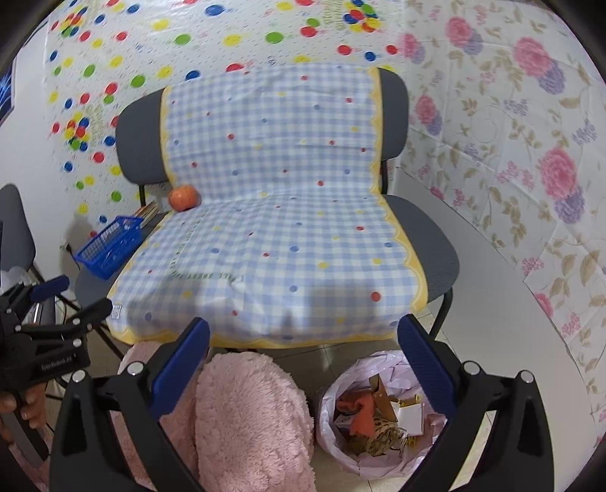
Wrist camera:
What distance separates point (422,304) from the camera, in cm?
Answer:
32.9 centimetres.
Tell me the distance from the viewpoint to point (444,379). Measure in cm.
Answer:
Roughly 6.1 centimetres.
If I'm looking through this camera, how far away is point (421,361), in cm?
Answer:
About 8.1 centimetres.
